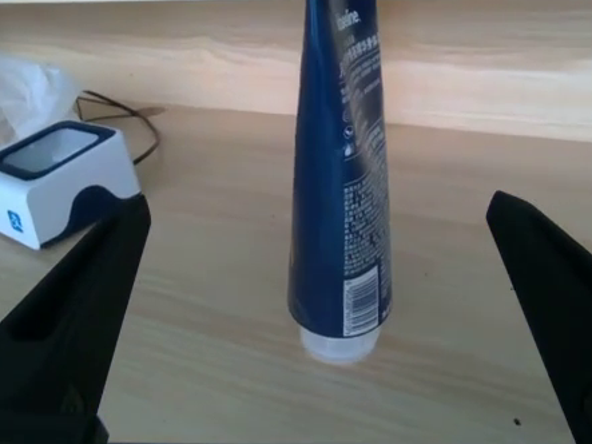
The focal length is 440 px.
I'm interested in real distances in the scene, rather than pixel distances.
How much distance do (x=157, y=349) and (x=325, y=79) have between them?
20.1 cm

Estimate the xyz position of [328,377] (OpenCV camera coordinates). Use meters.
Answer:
(0.018, 0.091, 0.255)

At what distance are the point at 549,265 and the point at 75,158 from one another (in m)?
0.369

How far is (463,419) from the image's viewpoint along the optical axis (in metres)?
0.233

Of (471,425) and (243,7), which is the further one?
(243,7)

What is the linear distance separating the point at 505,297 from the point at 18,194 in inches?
14.63

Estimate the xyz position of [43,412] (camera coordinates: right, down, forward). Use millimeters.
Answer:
(-40, 30, 69)

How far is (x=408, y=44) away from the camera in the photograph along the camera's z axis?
524 mm

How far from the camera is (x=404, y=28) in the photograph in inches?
20.28

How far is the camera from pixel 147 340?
0.928 ft

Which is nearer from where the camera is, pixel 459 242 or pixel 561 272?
pixel 561 272

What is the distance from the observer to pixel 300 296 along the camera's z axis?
0.756 ft

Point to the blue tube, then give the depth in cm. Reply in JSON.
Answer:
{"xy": [341, 173], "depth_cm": 18.3}

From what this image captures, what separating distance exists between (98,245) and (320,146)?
10.3cm

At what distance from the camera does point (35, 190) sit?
343 mm

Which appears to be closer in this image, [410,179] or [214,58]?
[410,179]

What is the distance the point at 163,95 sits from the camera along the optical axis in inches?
28.01

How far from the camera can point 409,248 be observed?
1.164 feet
